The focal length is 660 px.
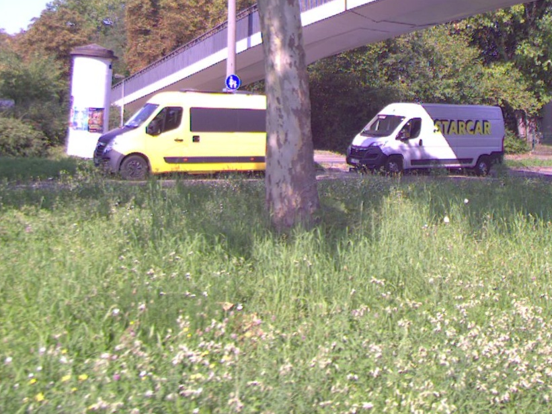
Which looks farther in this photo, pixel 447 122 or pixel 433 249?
pixel 447 122

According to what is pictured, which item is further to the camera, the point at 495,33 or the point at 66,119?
the point at 495,33

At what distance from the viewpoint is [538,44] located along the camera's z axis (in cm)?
3387

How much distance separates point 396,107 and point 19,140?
43.2 feet

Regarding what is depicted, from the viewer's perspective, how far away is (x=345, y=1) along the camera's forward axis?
2071 cm

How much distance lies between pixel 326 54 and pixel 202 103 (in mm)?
14534

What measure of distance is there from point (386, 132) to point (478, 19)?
622 inches

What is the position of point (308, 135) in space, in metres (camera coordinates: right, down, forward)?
(0.30, -0.60, 5.74)

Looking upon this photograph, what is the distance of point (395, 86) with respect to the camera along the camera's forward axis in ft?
93.9

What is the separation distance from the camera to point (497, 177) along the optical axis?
38.8ft

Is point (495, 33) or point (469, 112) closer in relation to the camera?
point (469, 112)

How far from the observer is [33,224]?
6.17 m

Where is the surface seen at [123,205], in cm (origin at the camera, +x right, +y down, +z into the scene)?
(-156, -3, 705)

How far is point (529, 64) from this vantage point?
3514 centimetres

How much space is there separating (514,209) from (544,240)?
39.6 inches

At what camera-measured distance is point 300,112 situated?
563 cm

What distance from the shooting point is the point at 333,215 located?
5892mm

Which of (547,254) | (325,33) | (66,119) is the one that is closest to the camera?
(547,254)

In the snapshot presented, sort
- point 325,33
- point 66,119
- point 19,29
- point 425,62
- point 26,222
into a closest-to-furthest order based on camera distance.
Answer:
point 26,222, point 325,33, point 66,119, point 425,62, point 19,29

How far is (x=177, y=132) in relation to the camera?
18.6 meters

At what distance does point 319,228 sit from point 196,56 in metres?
29.2

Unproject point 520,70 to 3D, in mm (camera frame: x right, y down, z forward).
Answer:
(13919, -7395, 36108)

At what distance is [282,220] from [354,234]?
0.87 metres
